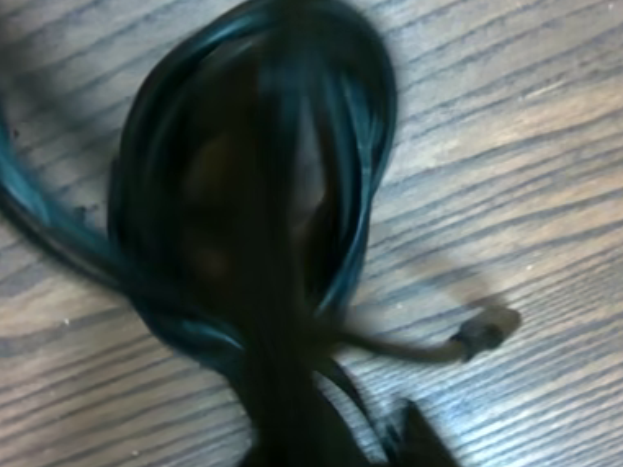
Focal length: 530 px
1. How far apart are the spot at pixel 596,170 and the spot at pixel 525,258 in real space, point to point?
34 mm.
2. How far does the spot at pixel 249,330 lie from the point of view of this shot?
144 mm.
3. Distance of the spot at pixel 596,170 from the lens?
151 mm.
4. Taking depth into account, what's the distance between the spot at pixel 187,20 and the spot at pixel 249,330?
83 mm.
